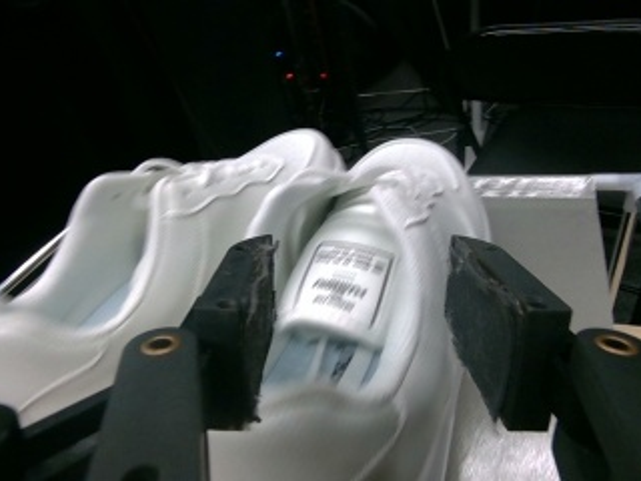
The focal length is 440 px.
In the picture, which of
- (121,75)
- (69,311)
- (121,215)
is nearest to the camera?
(69,311)

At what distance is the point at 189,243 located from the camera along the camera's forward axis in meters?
0.214

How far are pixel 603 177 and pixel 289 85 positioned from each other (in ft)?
5.909

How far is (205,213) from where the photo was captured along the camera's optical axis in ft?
0.734

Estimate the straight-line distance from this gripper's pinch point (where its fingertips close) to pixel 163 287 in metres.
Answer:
0.124

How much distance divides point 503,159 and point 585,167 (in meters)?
0.173

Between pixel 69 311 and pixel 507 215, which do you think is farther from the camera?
pixel 507 215

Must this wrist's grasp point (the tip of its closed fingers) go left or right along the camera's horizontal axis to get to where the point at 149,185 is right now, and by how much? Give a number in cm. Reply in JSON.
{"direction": "left", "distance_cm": 11.1}

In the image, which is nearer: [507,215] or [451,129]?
[507,215]

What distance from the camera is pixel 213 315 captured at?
73mm

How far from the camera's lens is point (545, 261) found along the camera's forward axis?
0.253 metres

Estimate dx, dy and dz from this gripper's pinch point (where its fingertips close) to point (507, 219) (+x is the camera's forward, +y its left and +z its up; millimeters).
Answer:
(175, -114, 20)

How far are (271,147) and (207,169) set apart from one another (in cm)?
9.4

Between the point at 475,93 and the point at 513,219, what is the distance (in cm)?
71.8

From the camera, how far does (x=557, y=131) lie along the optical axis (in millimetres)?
1059

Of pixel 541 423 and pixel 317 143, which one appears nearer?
pixel 541 423

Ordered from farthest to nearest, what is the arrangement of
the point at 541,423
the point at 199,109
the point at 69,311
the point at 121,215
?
the point at 199,109 → the point at 121,215 → the point at 69,311 → the point at 541,423

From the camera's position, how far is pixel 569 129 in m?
1.057

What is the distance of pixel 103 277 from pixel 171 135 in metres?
1.534

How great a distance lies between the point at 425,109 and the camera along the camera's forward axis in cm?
221.1

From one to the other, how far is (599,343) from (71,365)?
0.607 feet

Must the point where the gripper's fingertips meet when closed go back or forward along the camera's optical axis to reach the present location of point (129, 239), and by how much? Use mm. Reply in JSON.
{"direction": "forward", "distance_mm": 141}

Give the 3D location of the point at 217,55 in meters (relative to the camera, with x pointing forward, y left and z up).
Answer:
(1.666, 0.396, 0.711)

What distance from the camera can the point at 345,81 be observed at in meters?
1.808

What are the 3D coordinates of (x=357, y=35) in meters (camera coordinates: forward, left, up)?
(2.189, -0.186, 1.037)

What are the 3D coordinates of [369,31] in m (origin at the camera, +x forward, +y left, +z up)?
(2.188, -0.247, 1.057)

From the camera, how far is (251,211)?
24.8 centimetres
